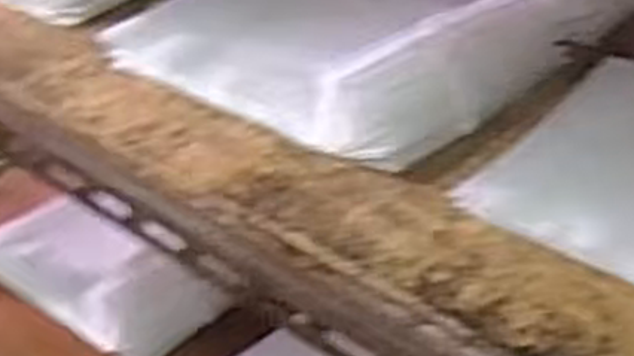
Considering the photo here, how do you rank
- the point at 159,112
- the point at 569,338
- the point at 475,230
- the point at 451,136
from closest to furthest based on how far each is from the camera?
the point at 569,338 → the point at 475,230 → the point at 451,136 → the point at 159,112

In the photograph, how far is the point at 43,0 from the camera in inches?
35.57

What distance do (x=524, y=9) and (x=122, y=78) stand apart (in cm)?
26.7

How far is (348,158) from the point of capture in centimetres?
65.6

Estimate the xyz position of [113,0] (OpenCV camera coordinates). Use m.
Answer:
(-0.148, -0.131, 0.865)

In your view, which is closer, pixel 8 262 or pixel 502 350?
pixel 502 350

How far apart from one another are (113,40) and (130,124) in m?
0.111

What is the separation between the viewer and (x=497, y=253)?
1.900 feet

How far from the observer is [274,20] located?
0.822 m

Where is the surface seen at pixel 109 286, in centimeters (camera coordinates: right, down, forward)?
(-17.6, 9.2, 102.3)

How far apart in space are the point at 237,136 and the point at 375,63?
0.095 meters

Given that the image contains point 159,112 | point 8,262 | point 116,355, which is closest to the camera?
point 159,112

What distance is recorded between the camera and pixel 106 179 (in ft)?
2.320

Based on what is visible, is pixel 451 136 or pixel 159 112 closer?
pixel 451 136

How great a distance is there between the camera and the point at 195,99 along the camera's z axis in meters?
0.738

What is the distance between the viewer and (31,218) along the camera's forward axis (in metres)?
1.176

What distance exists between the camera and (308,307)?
1.944 ft

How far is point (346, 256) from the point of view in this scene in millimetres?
598

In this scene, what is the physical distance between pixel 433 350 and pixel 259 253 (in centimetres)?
12.5

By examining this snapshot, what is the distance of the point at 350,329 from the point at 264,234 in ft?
0.268

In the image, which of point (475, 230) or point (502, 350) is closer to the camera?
point (502, 350)

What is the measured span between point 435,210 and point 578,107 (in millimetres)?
124

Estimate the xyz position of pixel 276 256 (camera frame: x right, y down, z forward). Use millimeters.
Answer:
(-21, 41, 615)
